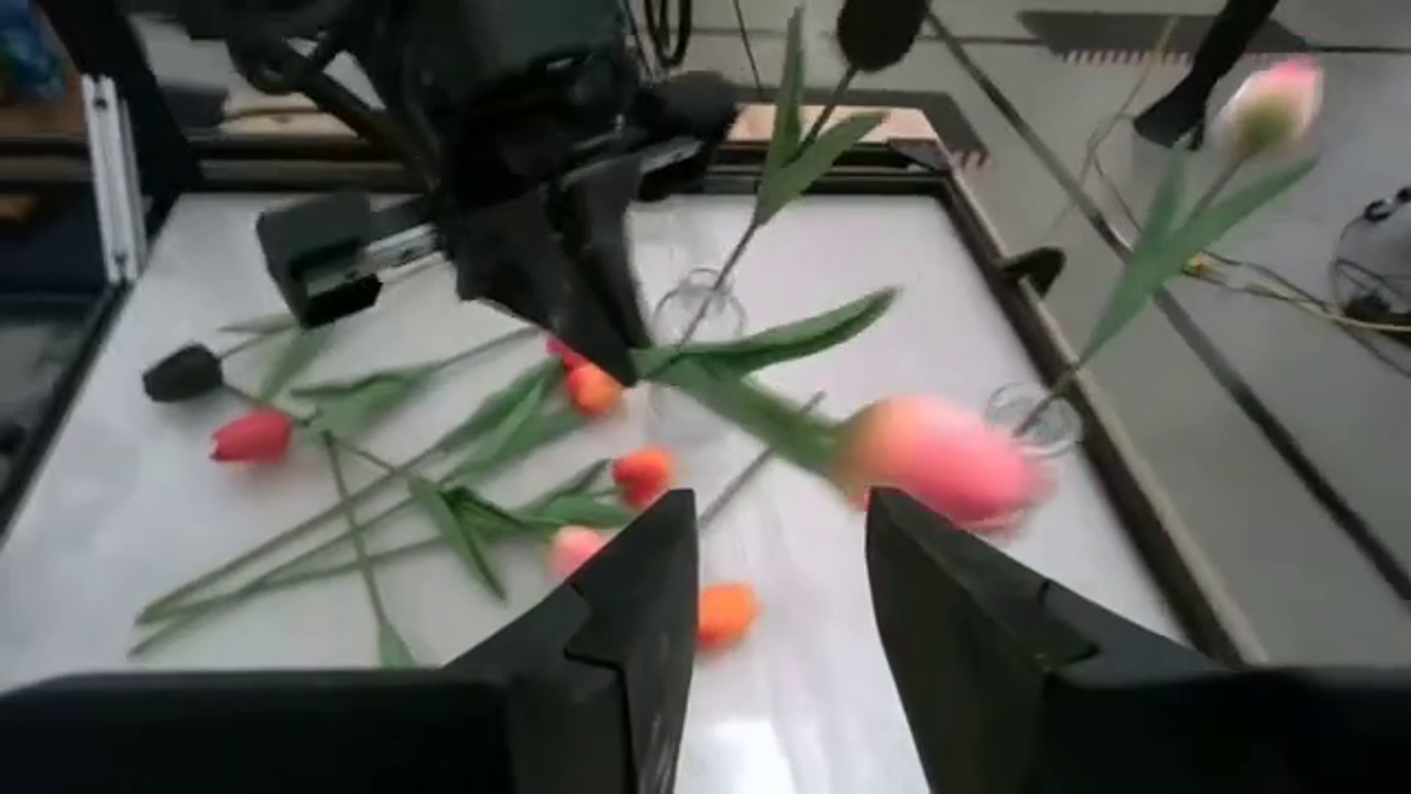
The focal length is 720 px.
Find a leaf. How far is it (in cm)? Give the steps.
Location: (785, 184)
Edge pixels: (757, 205), (870, 113)
Apparent size = sqrt((870 - 757)**2 + (205 - 113)**2) = 146 px
Physical size ~ 7.2 cm
Depth = focal length * physical size / apparent size = 720 * 7.2 / 146 = 35.5 cm
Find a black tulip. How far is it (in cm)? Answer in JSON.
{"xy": [184, 376], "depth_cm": 47.0}
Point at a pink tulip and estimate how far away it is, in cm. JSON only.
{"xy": [1271, 109], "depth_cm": 32.7}
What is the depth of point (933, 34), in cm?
314.9
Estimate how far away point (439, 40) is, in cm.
22.4
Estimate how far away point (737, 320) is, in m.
0.466
